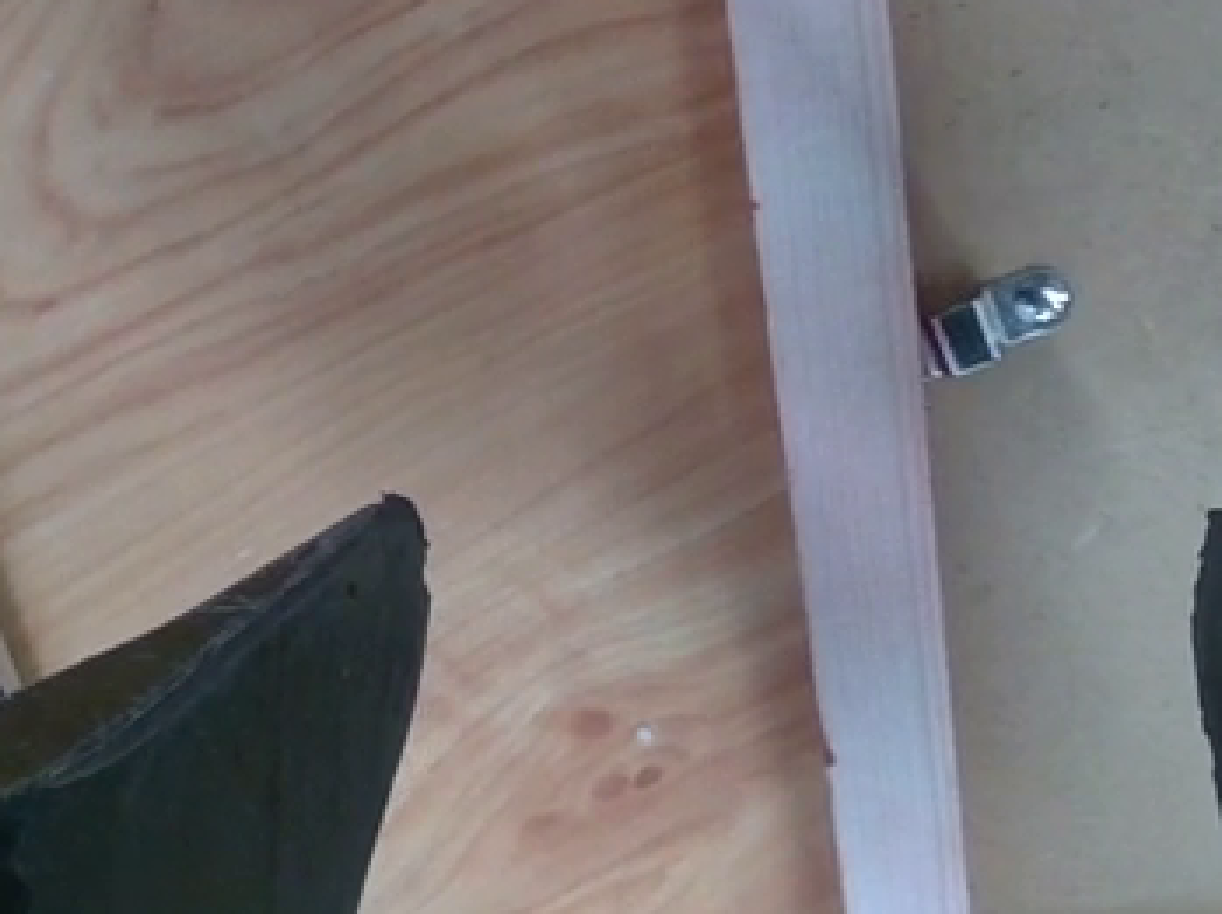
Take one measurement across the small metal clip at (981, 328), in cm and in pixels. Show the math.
Physical size: about 1.8 cm
Edge pixels: (925, 358), (1065, 284)
Size in the image = sqrt((1065 - 925)^2 + (358 - 284)^2) = 158 px
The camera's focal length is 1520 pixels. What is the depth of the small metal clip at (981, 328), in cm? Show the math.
Distance from the camera = focal length * physical size / size in the image = 1520 * 1.8 / 158 = 17.3 cm
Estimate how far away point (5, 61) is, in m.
0.164
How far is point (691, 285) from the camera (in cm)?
17.6
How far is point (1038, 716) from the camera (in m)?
0.202
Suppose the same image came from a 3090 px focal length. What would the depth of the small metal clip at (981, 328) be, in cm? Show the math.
Distance from the camera = focal length * physical size / size in the image = 3090 * 1.8 / 158 = 35.2 cm
